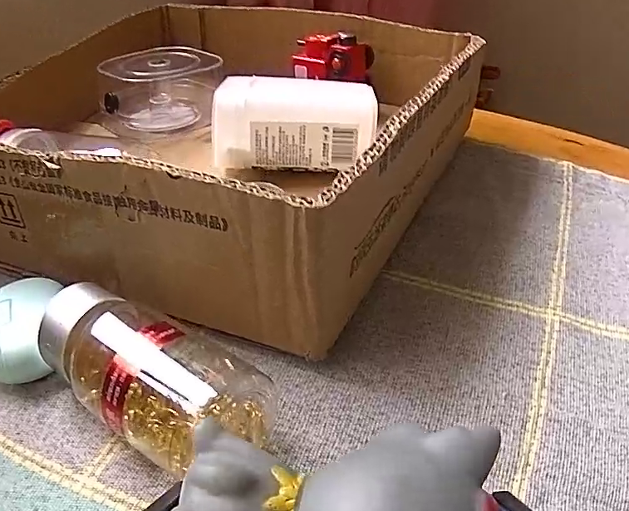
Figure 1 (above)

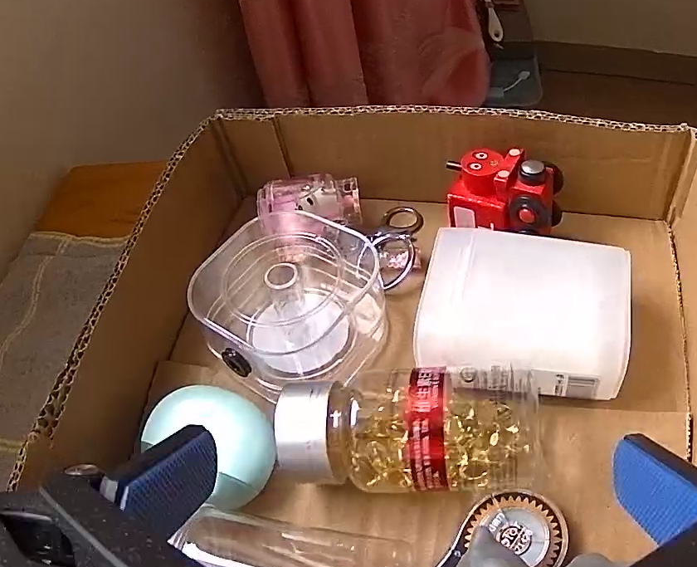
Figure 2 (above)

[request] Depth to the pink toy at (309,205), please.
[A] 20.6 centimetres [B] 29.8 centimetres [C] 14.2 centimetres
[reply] B
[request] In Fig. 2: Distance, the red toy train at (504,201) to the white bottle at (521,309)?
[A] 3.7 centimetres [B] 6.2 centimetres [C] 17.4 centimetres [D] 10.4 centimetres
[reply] B
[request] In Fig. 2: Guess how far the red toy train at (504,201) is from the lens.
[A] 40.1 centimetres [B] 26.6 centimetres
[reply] B
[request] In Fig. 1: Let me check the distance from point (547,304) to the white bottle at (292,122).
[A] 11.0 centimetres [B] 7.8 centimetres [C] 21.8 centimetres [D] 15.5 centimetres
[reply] D
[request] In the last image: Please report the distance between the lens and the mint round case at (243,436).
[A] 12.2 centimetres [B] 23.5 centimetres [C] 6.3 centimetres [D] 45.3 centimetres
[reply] B
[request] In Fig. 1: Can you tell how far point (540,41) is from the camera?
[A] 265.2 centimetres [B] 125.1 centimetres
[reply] B
